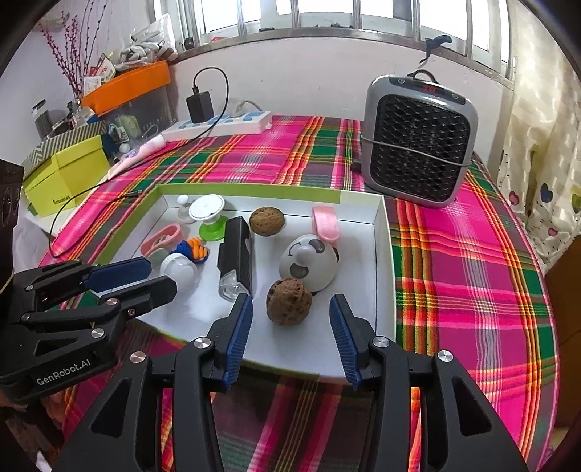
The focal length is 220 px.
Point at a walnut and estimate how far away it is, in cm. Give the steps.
Position in the image: (289, 300)
Edge pixels: (286, 325), (291, 278)
Span in the image = sqrt((291 - 286)^2 + (325 - 278)^2) = 47 px
Real span: about 3.0 cm
Depth = focal length * real span / span in the image = 220 * 3.0 / 47 = 14.0 cm
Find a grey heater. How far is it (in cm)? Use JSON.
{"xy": [418, 135], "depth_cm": 16.2}
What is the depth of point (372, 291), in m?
0.16
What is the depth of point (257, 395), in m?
0.12
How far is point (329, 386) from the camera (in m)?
0.12
